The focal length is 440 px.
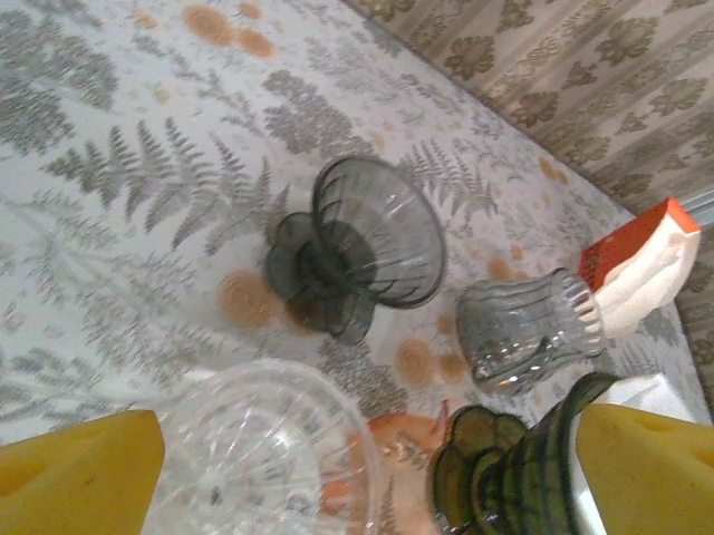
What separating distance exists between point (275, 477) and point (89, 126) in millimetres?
244

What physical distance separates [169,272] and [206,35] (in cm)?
21.3

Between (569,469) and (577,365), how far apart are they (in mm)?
384

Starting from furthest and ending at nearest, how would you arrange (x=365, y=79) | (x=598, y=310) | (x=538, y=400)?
1. (x=365, y=79)
2. (x=538, y=400)
3. (x=598, y=310)

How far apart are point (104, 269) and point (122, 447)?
0.20 metres

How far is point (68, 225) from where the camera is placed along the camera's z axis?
0.24 meters

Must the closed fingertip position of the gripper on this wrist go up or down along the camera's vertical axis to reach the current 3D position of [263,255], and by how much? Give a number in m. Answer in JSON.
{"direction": "up", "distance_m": 0.043}

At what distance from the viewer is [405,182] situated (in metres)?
0.30

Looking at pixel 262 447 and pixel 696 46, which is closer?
pixel 262 447

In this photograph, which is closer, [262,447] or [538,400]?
[262,447]

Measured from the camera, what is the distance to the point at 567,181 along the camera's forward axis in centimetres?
67.6

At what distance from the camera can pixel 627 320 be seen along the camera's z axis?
51.2 centimetres

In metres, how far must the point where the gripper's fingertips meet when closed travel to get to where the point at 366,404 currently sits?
0.23

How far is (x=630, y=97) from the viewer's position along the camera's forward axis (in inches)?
24.72

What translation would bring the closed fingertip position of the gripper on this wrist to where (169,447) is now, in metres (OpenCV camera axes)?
(-0.104, 0.061, 0.136)

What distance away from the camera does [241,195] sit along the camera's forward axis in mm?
316

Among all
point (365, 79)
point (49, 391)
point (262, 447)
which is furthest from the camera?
point (365, 79)

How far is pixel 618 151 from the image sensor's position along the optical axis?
0.72 metres

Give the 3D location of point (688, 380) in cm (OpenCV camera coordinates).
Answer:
(50.9, 17.5, 66.7)

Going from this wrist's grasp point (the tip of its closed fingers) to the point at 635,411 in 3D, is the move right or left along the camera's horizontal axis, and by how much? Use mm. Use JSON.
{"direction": "right", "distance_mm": 52}

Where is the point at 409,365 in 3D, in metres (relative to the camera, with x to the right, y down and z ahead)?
(0.040, 0.078, 0.350)

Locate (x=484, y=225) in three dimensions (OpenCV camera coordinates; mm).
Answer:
(140, -48, 491)

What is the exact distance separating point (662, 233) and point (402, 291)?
0.39 metres

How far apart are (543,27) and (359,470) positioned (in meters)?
0.56

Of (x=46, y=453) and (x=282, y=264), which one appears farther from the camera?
(x=282, y=264)

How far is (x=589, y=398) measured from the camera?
0.569 feet

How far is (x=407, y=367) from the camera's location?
34.8 cm
